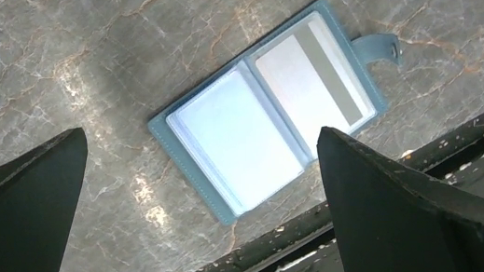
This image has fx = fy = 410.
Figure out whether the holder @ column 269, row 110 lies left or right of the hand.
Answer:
right
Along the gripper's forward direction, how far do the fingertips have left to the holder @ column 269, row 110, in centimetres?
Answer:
9.4
